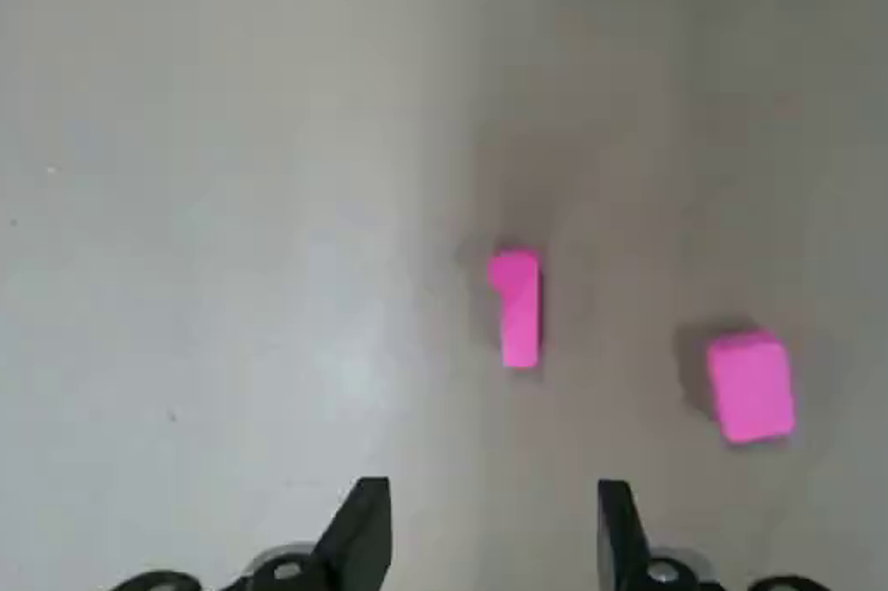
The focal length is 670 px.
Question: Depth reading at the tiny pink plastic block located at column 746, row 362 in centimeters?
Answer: approx. 21.3 cm

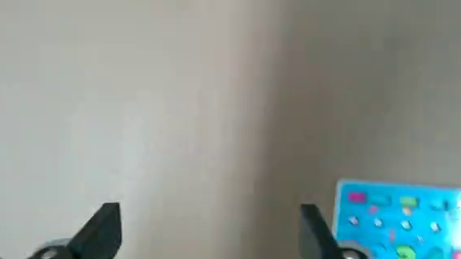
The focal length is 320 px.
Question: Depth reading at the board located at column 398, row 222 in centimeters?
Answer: approx. 42.2 cm

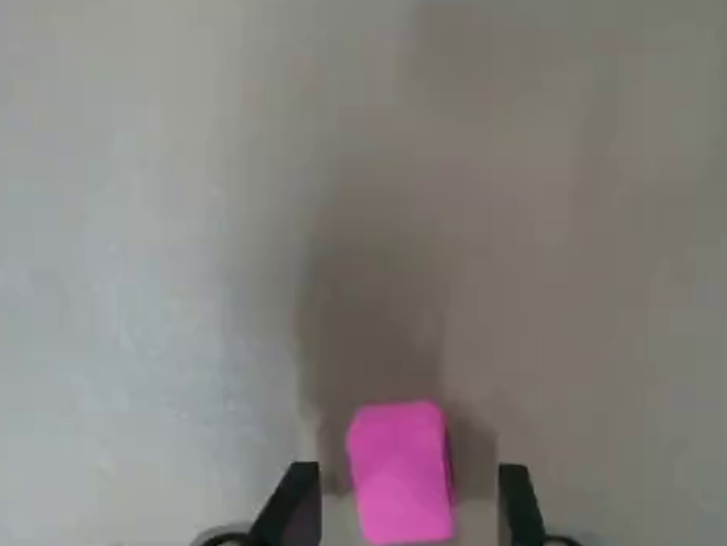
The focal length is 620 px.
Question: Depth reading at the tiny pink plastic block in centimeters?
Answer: approx. 15.0 cm

